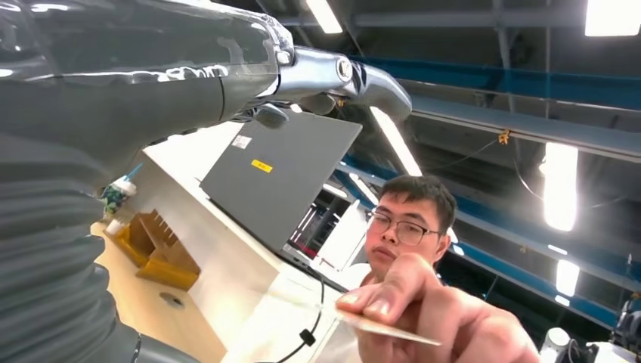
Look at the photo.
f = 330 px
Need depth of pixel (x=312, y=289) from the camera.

~0.548 m

